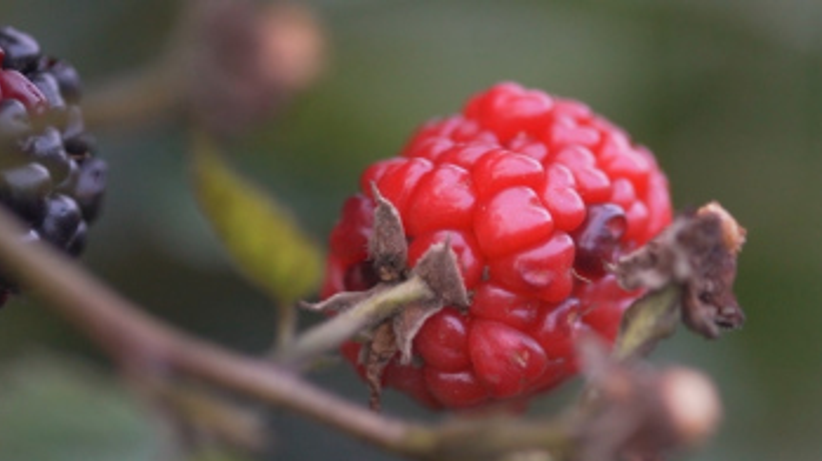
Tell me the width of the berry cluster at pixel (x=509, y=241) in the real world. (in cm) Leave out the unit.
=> 1.6
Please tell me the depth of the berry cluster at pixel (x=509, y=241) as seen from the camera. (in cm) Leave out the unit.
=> 12.5
